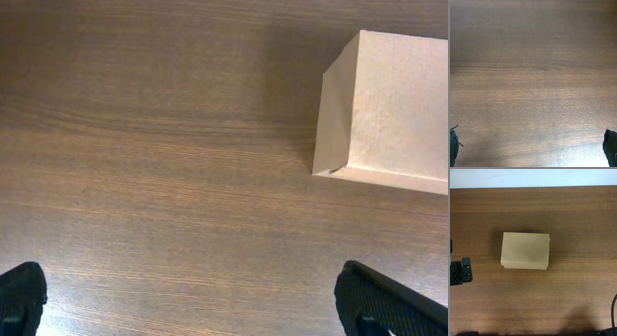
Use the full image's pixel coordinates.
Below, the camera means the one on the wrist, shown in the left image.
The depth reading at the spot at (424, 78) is 29.9 centimeters.
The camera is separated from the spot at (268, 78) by 40.2 centimeters.
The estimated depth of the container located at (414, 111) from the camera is 29.4 centimeters.
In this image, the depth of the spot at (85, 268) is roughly 35.7 centimeters.
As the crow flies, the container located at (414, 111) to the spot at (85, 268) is 39.3 centimeters.
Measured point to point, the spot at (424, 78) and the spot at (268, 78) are 16.9 centimeters apart.
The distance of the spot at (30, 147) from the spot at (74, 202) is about 9.6 centimeters.
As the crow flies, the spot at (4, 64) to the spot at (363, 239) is 52.4 centimeters.
